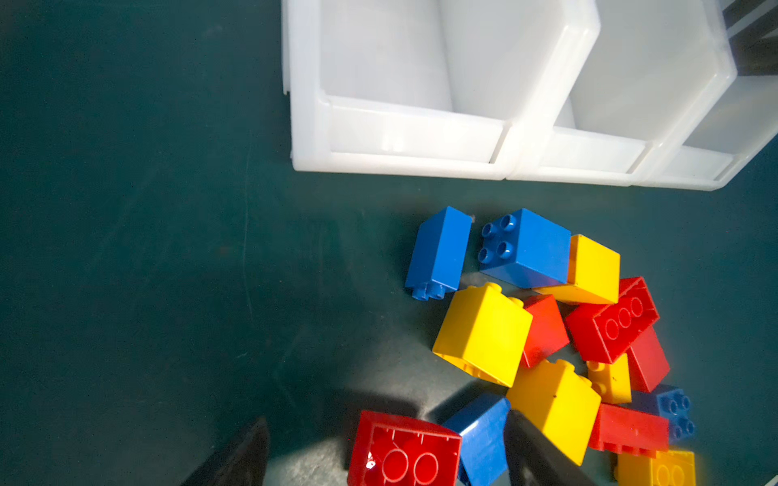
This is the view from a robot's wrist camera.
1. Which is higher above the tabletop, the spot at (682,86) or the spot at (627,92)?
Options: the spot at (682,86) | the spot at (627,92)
the spot at (682,86)
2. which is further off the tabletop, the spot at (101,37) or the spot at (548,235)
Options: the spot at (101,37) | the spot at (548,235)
the spot at (548,235)
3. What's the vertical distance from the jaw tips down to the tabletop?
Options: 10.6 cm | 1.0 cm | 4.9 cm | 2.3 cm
4.9 cm
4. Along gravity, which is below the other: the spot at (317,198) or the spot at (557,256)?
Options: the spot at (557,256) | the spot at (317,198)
the spot at (317,198)
